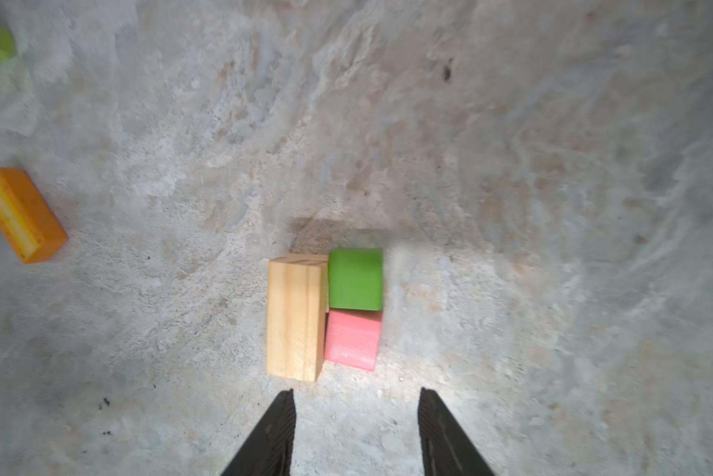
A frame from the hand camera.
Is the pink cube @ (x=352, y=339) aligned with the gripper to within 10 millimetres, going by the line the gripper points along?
Nope
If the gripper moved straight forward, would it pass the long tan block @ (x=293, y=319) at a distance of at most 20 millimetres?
Nope
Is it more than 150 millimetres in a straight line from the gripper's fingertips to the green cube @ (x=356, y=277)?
Nope
